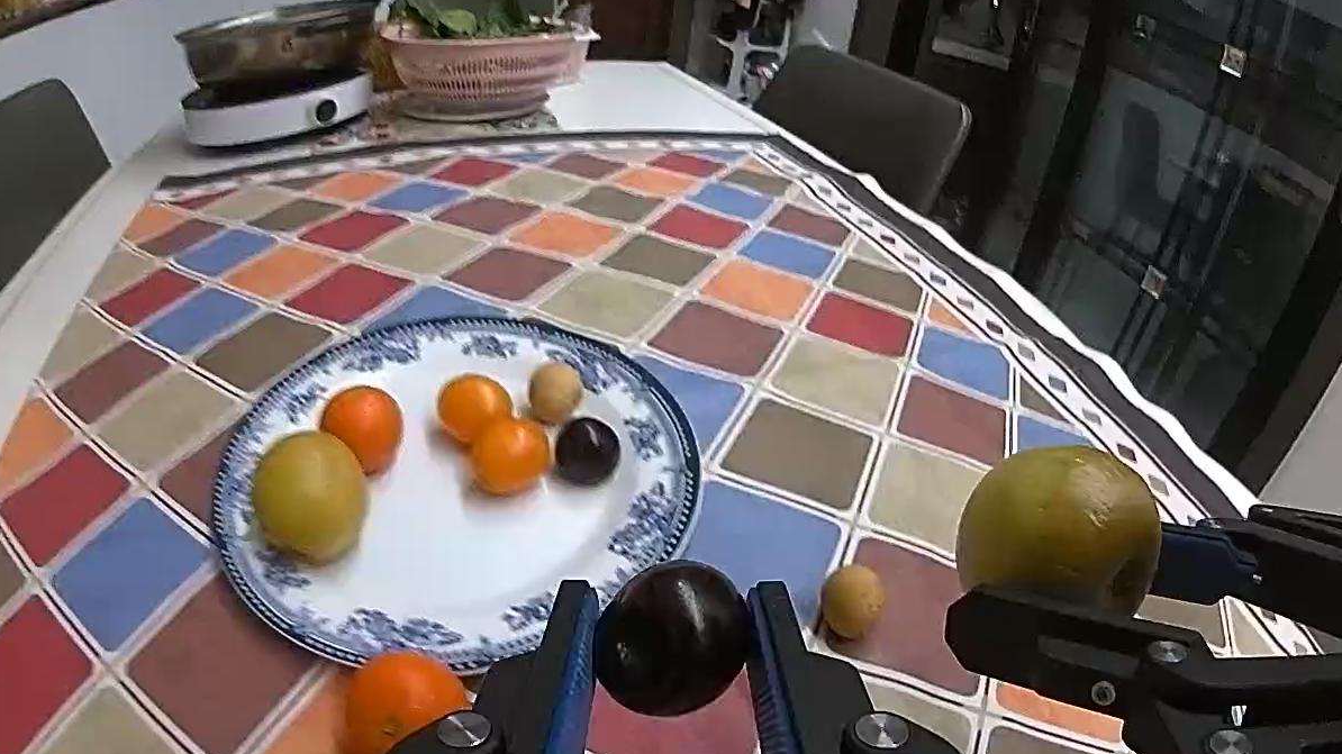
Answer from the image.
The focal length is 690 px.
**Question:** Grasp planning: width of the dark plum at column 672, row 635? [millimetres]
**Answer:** roughly 28 mm

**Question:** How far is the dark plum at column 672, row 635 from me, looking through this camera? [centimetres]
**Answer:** Approximately 10.6 cm.

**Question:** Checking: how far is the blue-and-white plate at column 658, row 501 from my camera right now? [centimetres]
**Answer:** Its depth is about 28.6 cm.

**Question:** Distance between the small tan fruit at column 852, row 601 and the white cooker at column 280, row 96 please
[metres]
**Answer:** About 0.741 m, straight-line.

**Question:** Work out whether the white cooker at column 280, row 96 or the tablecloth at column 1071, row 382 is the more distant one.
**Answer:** The white cooker sits farther back.

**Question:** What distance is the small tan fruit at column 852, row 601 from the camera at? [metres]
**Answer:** 0.246 m from the camera.

